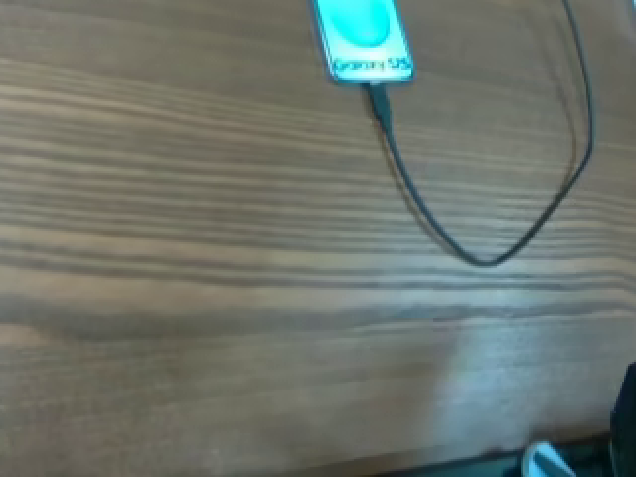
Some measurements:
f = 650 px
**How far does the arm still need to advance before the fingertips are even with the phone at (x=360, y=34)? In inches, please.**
15.3

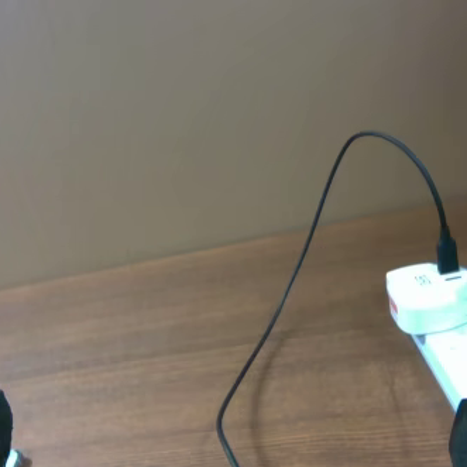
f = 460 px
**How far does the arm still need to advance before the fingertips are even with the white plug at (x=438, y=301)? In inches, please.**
8.5

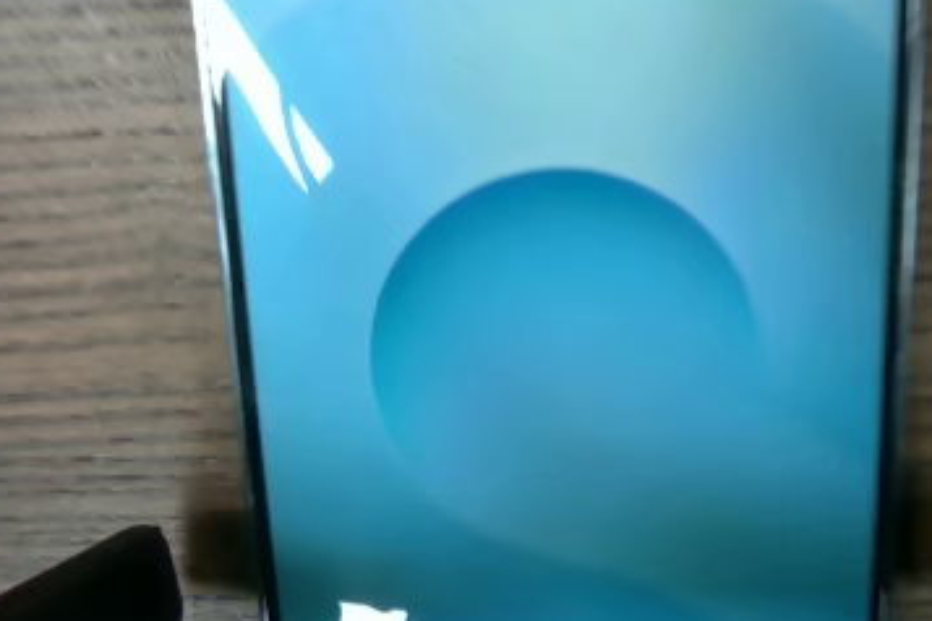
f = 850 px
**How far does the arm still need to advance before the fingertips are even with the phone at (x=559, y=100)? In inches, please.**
0.6

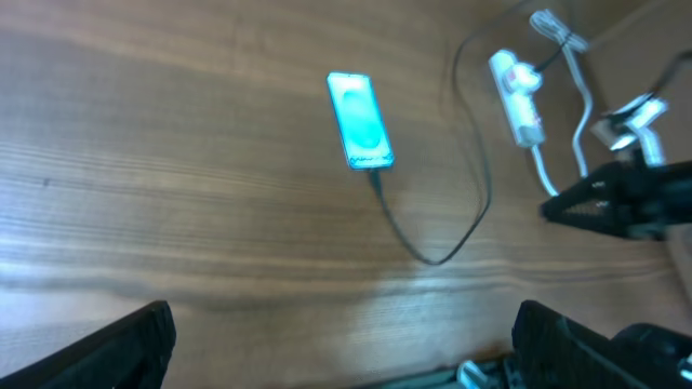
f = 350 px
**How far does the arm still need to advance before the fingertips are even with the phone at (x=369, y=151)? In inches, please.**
14.8

